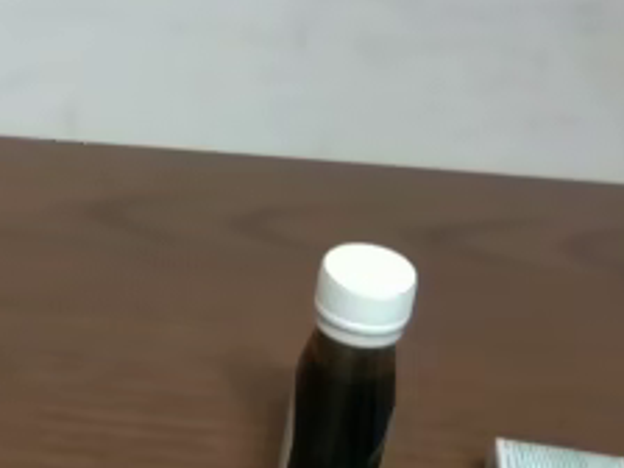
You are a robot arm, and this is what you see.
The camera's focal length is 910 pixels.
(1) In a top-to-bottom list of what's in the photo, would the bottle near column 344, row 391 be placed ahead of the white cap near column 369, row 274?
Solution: no
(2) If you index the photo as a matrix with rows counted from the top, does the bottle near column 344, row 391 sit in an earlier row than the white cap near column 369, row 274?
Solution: no
